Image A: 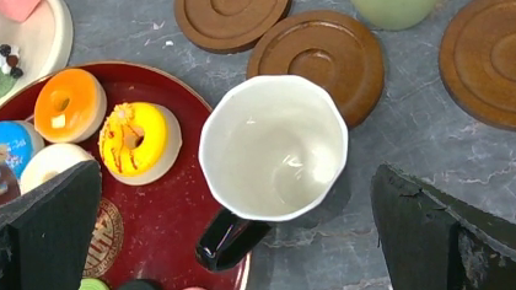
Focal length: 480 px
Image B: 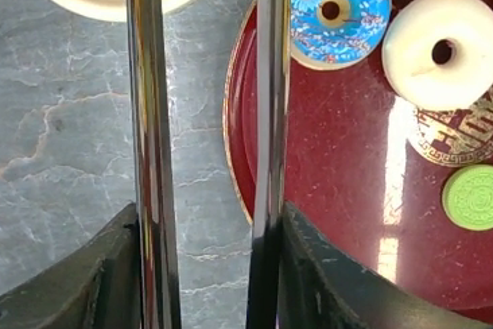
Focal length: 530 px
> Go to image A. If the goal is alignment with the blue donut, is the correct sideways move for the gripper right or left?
left
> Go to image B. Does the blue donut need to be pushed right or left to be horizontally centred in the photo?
left
